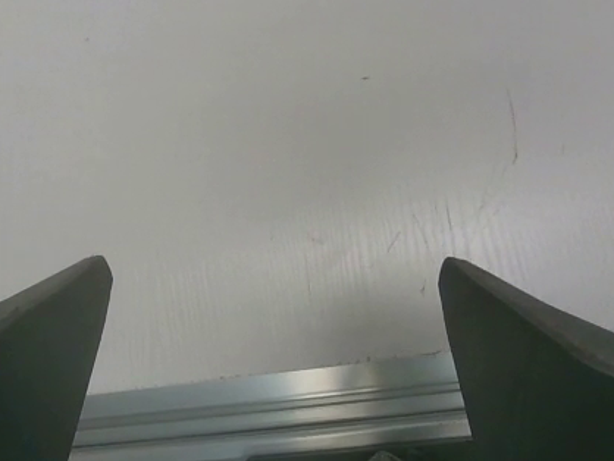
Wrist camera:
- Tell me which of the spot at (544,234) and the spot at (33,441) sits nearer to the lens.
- The spot at (33,441)
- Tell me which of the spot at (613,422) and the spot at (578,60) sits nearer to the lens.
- The spot at (613,422)
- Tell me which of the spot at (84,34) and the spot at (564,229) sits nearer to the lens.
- The spot at (564,229)
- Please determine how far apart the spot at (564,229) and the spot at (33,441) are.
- 12.8 inches
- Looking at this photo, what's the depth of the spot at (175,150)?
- 15.8 inches
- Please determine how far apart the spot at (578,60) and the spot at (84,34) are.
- 14.2 inches
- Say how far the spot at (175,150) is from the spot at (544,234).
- 9.8 inches
